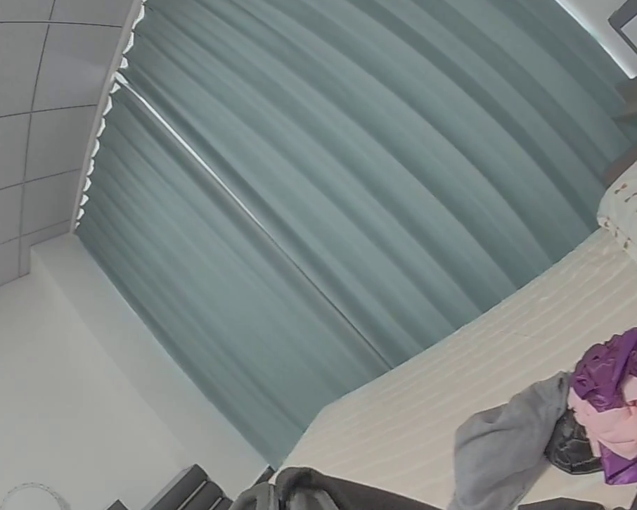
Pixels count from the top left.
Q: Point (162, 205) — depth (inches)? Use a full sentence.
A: The distance from the camera to point (162, 205) is 92.7 inches.
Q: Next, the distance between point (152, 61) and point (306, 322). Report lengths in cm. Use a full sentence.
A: Point (152, 61) and point (306, 322) sit about 187.8 centimetres from each other.
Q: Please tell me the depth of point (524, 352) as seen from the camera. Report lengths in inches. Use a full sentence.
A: In this image, the depth of point (524, 352) is roughly 33.6 inches.
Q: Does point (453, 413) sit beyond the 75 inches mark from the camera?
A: no
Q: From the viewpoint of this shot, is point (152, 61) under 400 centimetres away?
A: yes
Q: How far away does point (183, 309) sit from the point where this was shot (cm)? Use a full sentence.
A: From where the picture was taken, point (183, 309) is about 261.4 centimetres away.
